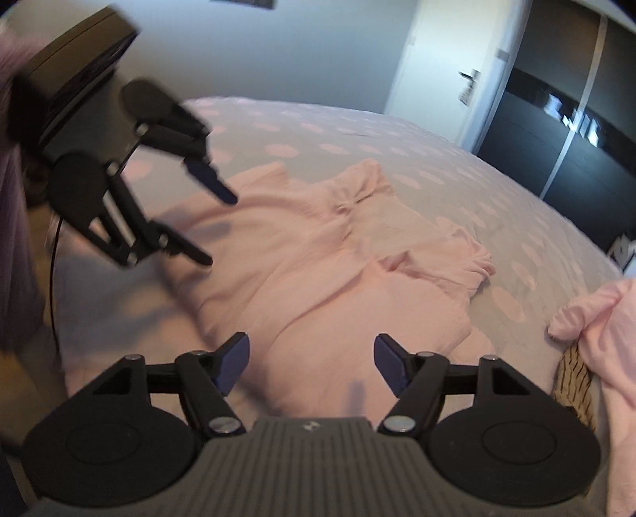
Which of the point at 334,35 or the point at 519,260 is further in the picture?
the point at 334,35

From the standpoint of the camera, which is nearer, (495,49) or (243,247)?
(243,247)

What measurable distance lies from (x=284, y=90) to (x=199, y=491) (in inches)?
84.67

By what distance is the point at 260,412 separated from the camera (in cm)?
17.8

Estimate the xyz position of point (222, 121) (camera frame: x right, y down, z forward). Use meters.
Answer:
(-0.224, -0.361, 0.638)

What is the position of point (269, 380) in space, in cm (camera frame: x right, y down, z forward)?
(-2.9, 7.1, 18.0)

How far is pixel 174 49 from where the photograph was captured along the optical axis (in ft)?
3.79

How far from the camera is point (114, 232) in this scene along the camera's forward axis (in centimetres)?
15.4

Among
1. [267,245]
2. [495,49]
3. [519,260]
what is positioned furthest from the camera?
[495,49]

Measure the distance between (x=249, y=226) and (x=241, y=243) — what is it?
24 millimetres

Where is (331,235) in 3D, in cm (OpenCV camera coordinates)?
(1.6, -3.2, 28.2)

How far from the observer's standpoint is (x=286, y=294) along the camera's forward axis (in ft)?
0.71

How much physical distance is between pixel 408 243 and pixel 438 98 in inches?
100.11

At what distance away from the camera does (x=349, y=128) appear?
86.9 cm

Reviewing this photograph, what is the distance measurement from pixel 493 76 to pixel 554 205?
1181 millimetres

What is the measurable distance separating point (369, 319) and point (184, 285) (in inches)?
5.84

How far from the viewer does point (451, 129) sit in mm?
2228

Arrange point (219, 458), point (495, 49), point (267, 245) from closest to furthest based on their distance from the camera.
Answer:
point (219, 458) → point (267, 245) → point (495, 49)

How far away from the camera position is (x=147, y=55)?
108.7 cm

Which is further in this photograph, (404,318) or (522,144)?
(522,144)

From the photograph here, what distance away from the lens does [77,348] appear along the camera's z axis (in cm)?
16.5

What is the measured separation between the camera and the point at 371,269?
260 mm

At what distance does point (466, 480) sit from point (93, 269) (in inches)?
11.92
